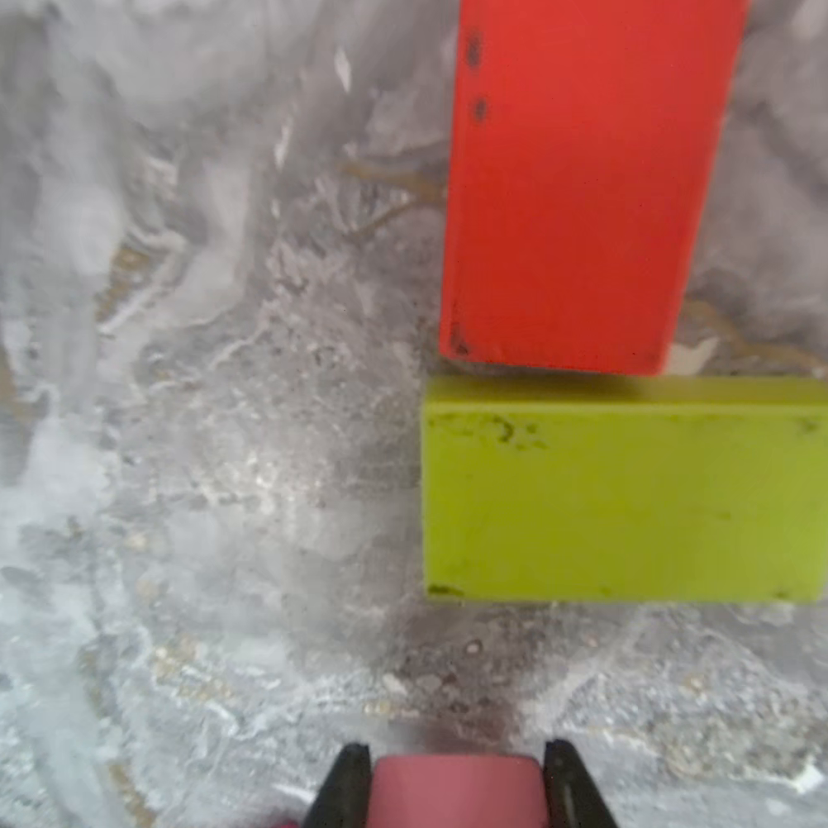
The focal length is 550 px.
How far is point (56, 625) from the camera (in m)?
0.11
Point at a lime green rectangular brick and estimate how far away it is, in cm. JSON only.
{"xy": [600, 490], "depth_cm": 7.9}
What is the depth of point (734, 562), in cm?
8.3
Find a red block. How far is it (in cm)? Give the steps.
Location: (594, 69)
Edge pixels: (451, 156), (709, 174)
Size in the image = √((709 − 451)² + (174 − 156)²) = 259 px
Real size ≈ 2.9 cm
Depth = focal length × real size ÷ size in the image = 550 × 2.9 ÷ 259 = 6.2 cm
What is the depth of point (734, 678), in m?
0.11
